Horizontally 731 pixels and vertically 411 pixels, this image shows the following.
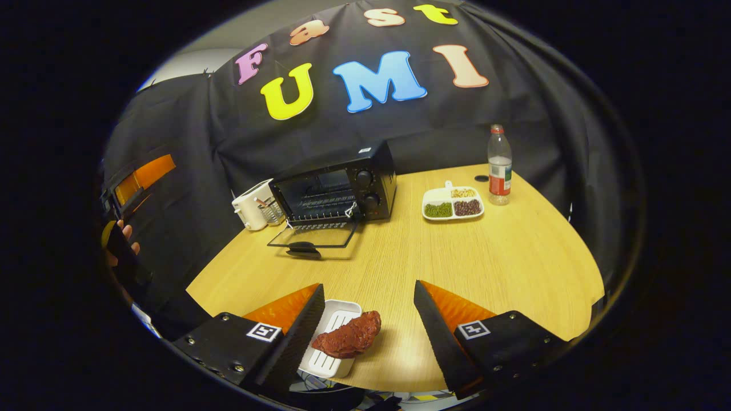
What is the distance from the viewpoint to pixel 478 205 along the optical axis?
387 millimetres

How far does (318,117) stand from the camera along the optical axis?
2.209ft

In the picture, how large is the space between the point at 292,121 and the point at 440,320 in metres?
0.902

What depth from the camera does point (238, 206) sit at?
23.27 inches

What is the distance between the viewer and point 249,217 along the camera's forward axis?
609mm

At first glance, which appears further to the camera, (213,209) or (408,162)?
(213,209)

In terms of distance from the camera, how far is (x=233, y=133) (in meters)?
0.774

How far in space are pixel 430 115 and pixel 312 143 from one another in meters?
0.513

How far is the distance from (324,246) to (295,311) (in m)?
0.282

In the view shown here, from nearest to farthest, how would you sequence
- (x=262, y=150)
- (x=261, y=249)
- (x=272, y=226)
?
(x=261, y=249) → (x=272, y=226) → (x=262, y=150)

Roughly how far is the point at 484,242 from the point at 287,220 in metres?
0.524

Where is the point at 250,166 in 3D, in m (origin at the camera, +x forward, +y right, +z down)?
(0.874, -0.669, -0.275)

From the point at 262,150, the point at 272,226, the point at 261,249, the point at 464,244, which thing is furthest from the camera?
the point at 262,150

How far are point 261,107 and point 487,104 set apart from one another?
102.4 centimetres

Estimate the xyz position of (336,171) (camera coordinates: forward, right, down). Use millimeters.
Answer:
(413, -73, -98)

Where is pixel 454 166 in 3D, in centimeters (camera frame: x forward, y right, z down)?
(66.0, 34.5, -18.9)

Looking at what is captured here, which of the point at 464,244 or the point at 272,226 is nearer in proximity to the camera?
the point at 464,244

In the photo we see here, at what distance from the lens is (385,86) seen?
54.7 centimetres

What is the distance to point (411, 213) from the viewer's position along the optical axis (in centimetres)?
46.8

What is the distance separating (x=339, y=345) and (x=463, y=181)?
58.4 centimetres

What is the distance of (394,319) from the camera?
0.722ft

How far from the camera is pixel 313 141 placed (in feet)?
2.423

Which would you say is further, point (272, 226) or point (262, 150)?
point (262, 150)
